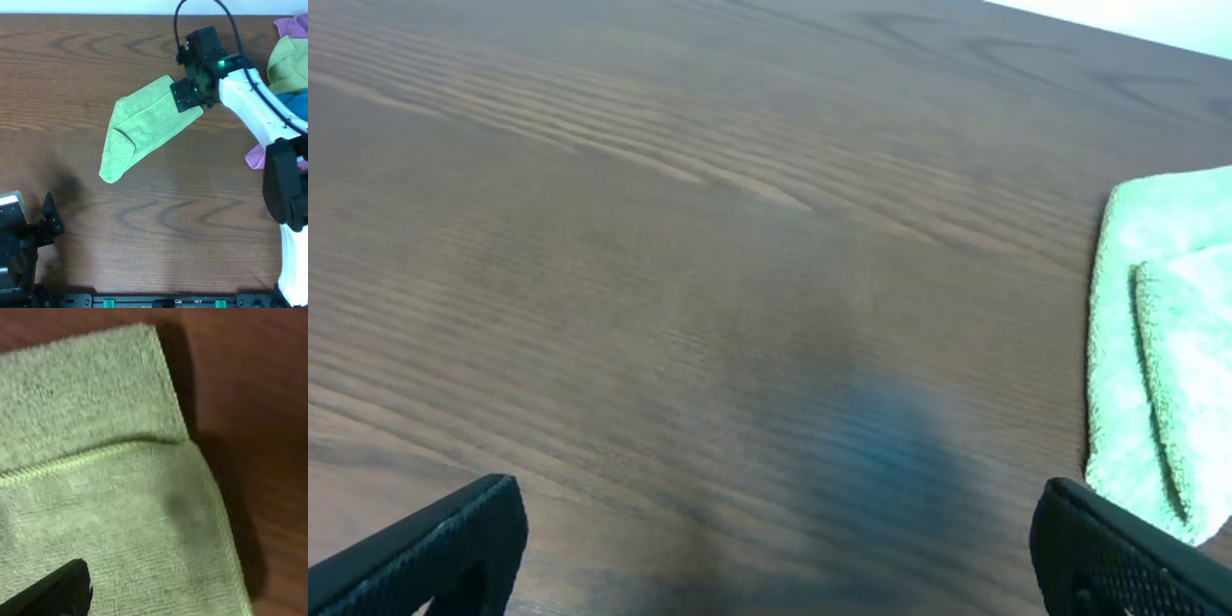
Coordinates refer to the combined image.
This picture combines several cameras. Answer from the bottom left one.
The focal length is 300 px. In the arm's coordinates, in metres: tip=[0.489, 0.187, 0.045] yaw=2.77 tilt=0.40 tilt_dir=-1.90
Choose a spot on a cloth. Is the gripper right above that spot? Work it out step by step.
Cloth: at (46, 464)
Spot straight below the gripper: (201, 539)
Gap right in the picture ≈ -0.075 m
Gap up in the picture ≈ 0.036 m
Picture right, in the arm's axes = (cos(yaw), sin(yaw)) = (cos(2.77), sin(2.77)) = (-0.932, 0.363)
Picture up, in the arm's axes = (-sin(yaw), cos(yaw)) = (-0.363, -0.932)
Move = gap right · picture right + gap up · picture up = -0.075 · (-0.932, 0.363) + 0.036 · (-0.363, -0.932) = (0.057, -0.061) m
New position = tip + move = (0.489, 0.187) + (0.057, -0.061) = (0.546, 0.126) m
Distance to move = √(0.057² + (-0.061)²) = 0.083 m
Lined up (within 0.02 m)? 0.083 ≥ 0.02, so no
